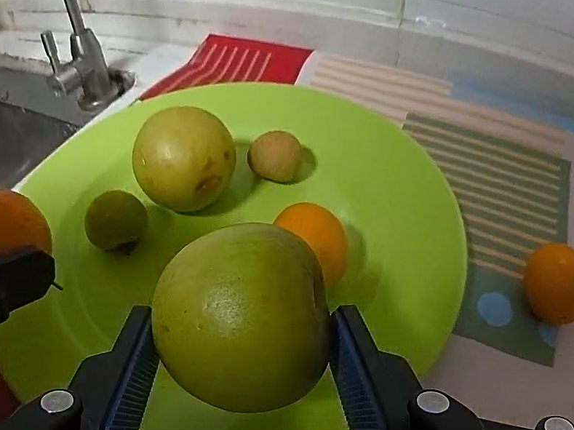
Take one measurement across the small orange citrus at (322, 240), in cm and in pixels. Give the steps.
Actual size ≈ 3.2 cm
Endpoints: (292, 205), (346, 268)
Size in the image = √((346 − 292)² + (268 − 205)²) = 83 px
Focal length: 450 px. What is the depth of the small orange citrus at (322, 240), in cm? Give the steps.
Distance from the camera = focal length × actual size / size in the image = 450 × 3.2 / 83 = 17.3 cm
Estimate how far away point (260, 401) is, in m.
0.098
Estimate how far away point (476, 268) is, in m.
0.182
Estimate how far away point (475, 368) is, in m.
0.149
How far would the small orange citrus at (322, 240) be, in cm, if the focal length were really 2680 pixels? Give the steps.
Distance from the camera = focal length × actual size / size in the image = 2680 × 3.2 / 83 = 103.3 cm
